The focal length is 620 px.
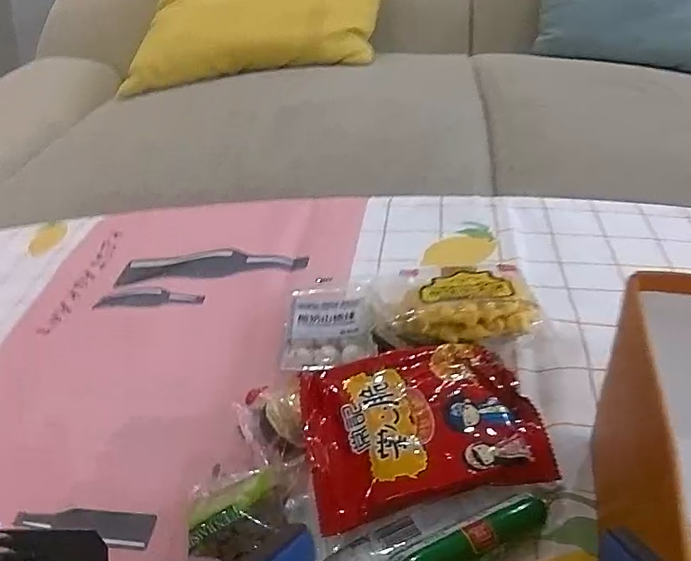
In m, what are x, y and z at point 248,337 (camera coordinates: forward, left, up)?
(0.445, 0.071, -0.039)

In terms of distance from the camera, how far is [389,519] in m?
0.286

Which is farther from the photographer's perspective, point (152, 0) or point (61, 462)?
point (152, 0)

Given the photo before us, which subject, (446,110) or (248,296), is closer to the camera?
(248,296)

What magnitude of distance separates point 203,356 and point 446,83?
26.14 inches

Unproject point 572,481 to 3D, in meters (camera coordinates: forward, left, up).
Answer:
(0.307, -0.122, -0.107)

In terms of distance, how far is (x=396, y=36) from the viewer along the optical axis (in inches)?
46.38

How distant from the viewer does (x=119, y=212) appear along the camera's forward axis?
0.677 meters

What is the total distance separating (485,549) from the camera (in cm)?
26.2

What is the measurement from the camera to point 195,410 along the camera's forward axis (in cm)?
38.5

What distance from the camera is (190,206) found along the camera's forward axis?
66.7cm

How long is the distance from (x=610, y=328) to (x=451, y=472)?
19.4 centimetres

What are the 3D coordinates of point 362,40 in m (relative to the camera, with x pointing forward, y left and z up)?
(1.015, -0.015, 0.415)

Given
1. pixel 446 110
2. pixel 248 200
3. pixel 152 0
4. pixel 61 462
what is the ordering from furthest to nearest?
1. pixel 152 0
2. pixel 446 110
3. pixel 248 200
4. pixel 61 462

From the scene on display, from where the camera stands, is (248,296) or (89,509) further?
(248,296)

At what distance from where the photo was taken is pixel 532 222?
55.3 centimetres

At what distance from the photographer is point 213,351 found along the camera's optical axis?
0.434 metres

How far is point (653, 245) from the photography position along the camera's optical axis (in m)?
0.507

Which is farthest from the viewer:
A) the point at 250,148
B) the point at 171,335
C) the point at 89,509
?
the point at 250,148

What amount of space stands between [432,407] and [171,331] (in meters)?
0.236

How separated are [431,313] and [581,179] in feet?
1.191

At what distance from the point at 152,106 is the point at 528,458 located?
0.874 m

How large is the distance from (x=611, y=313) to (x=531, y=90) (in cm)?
55.7
